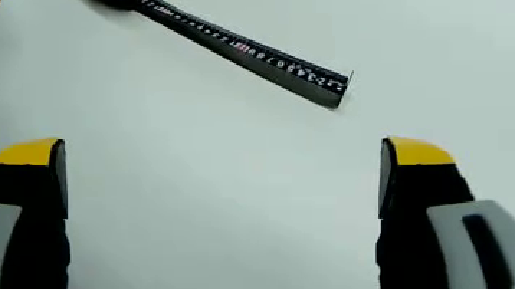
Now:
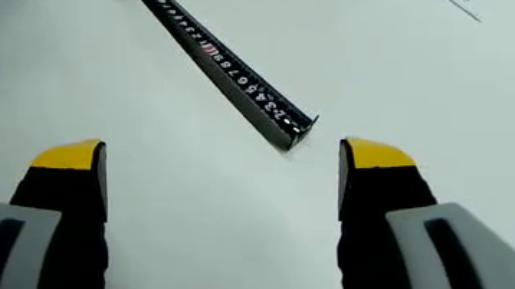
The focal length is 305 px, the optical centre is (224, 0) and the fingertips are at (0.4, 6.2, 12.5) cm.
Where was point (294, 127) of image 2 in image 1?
[337, 86]
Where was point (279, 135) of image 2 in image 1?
[327, 96]
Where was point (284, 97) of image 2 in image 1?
[318, 66]
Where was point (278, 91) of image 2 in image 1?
[312, 63]
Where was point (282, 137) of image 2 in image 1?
[330, 97]
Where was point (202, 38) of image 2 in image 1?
[229, 39]
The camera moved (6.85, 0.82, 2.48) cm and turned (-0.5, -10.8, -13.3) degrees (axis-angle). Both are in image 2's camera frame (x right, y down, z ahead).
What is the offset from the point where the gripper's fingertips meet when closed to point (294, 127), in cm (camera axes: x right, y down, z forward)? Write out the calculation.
Same point in image 1: (337, 86)
Lens distortion: noticeable, but triangulation still works here
With the camera's turn undone = (337, 86) rotated by (0.5, 10.8, 13.3) degrees = (382, 123)
Parallax in x = 382 − 294 = 88 px
Pixels from centre = 382 − 224 = 158 px
Depth = (focal length × move right − pixels from centre × move ahead) ÷ parallax = (305 × 6.85 − 158 × 2.48) ÷ 88 = (2089.25 − 391.84) ÷ 88 = 1697.41 ÷ 88 = 19.3 cm
Right of the camera ≈ 4.8 cm
Down from the camera ≈ 8.8 cm
Offset = (right, down, depth) − fingertips = (4.8, 8.8, 19.3) − (0.4, 6.2, 12.5) = (4.4, 2.6, 6.8) cm
Would the fingertips close on that exact spot? no
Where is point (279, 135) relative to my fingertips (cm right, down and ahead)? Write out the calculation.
Same point in image 1: (327, 96)
Lens distortion: noticeable, but triangulation still works here
With the camera's turn undone = (327, 96) rotated by (0.5, 10.8, 13.3) degrees = (368, 130)
Parallax in x = 368 − 279 = 89 px
Pixels from centre = 368 − 224 = 144 px
Depth = (focal length × move right − pixels from centre × move ahead) ÷ parallax = (305 × 6.85 − 144 × 2.48) ÷ 89 = (2089.25 − 357.12) ÷ 89 = 1732.13 ÷ 89 = 19.5 cm
Right of the camera ≈ 3.8 cm
Down from the camera ≈ 9.4 cm
Offset = (right, down, depth) − fingertips = (3.8, 9.4, 19.5) − (0.4, 6.2, 12.5) = (3.4, 3.2, 7.0) cm
Would the fingertips close on that exact spot? no
